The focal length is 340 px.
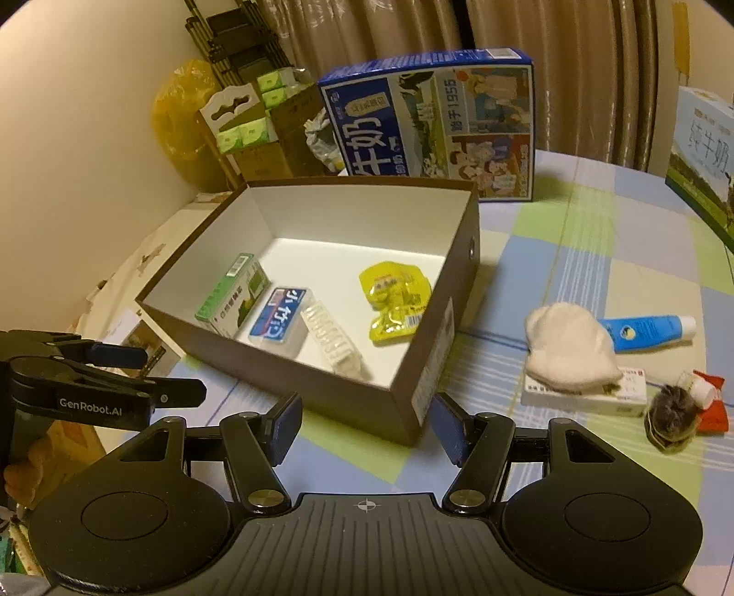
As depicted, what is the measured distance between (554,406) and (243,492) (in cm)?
29.6

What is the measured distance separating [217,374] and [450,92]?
46.4 centimetres

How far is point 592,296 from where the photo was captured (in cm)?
33.9

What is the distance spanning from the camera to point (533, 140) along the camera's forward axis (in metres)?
0.38

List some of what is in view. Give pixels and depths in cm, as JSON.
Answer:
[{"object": "soft white cloth", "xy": [568, 349], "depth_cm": 25.2}, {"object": "blue tube", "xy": [647, 332], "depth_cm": 27.7}]

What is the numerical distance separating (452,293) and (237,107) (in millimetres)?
1529

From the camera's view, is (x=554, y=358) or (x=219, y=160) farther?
(x=219, y=160)

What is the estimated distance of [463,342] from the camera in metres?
0.35

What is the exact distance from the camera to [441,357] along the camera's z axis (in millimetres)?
302

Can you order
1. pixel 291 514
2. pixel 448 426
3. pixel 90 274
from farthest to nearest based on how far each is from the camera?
pixel 90 274
pixel 448 426
pixel 291 514

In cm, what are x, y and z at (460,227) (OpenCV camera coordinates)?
(8.2, -7.8, 28.5)

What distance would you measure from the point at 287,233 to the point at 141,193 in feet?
4.39

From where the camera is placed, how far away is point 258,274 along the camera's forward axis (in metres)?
0.46

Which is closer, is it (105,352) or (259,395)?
(105,352)

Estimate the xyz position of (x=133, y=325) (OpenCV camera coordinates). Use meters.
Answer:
(-0.567, 0.021, 0.696)

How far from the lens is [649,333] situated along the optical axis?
0.27 m

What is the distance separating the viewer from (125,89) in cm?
101.6

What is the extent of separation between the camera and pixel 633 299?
319 millimetres
